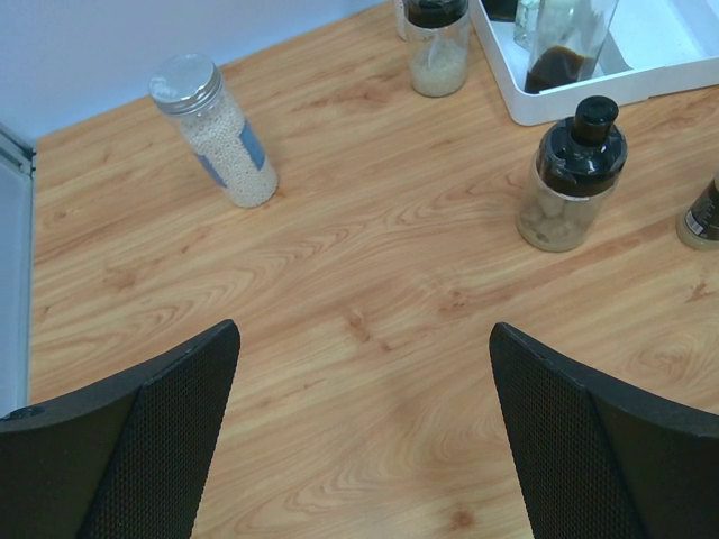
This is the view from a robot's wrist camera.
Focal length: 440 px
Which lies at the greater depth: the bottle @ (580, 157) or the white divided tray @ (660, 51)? The white divided tray.
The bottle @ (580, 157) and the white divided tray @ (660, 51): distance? 0.28 m.
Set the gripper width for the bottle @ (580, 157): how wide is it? 0.06 m.
